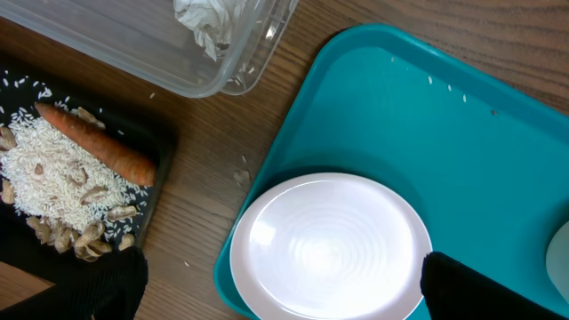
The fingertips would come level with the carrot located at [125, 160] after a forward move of 0.151 m.
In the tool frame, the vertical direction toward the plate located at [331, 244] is down.
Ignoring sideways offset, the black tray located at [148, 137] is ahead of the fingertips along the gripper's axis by 0.172 m.
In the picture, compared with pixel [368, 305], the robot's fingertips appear higher.
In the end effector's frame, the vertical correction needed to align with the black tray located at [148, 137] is 0.023 m down.
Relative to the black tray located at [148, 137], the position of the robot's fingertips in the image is lower.
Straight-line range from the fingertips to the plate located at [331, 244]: 0.201 m.
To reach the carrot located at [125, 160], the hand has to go left.
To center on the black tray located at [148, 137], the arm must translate left.
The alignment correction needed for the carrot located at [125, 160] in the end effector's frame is 0.137 m left and 0.036 m down.
